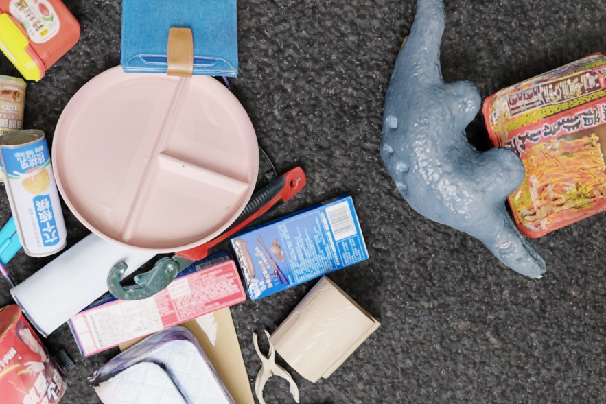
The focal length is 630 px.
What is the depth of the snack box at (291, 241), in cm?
78.2
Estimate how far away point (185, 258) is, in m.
0.724
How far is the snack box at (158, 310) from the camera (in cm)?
76.1
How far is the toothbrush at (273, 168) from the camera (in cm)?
75.8
